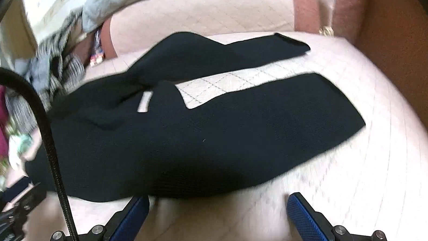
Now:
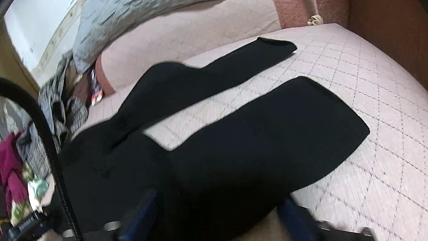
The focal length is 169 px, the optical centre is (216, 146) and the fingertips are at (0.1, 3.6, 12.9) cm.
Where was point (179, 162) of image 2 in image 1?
[196, 122]
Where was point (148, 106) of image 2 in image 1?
[166, 67]
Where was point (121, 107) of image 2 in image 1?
[136, 64]
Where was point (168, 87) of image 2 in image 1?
[190, 54]
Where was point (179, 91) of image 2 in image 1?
[199, 60]
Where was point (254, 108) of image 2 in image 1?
[272, 88]
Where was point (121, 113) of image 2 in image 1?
[135, 68]
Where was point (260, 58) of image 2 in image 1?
[277, 50]
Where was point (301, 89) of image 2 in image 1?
[314, 82]
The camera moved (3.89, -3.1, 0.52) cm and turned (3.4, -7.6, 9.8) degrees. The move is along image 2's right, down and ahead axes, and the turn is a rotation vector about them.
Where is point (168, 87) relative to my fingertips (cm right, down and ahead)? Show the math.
In image 1: (190, 54)
Lens distortion: significant, but it mostly cancels in the depth
With the camera's turn undone = (190, 54) rotated by (-3.4, 7.6, -9.8) degrees = (199, 72)
Parallax in x = 199 - 168 = 31 px
Pixels from centre = 199 - 216 = -17 px
Depth = (focal length × move right - pixels from centre × move ahead) / parallax = (169 × 3.89 - (-17) × 0.52) / 31 = (657.41 - (-8.84)) / 31 = 666.25 / 31 = 21.5 cm
Right of the camera ≈ -6.6 cm
Down from the camera ≈ -8.2 cm
Offset = (right, down, depth) - fingertips = (-6.6, -8.2, 21.5) - (0.1, 3.6, 12.9) = (-6.7, -11.8, 8.6) cm
Between the fingers? no
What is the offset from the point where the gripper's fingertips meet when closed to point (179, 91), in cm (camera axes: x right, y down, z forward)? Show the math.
In image 1: (199, 60)
Lens distortion: significant, but it mostly cancels in the depth
With the camera's turn undone = (199, 60) rotated by (-3.4, 7.6, -9.8) degrees = (209, 75)
Parallax in x = 209 - 179 = 30 px
Pixels from centre = 209 - 216 = -7 px
Depth = (focal length × move right - pixels from centre × move ahead) / parallax = (169 × 3.89 - (-7) × 0.52) / 30 = (657.41 - (-3.64)) / 30 = 661.05 / 30 = 22.0 cm
Right of the camera ≈ -5.2 cm
Down from the camera ≈ -7.6 cm
Offset = (right, down, depth) - fingertips = (-5.2, -7.6, 22.0) - (0.1, 3.6, 12.9) = (-5.3, -11.2, 9.1) cm
Between the fingers? no
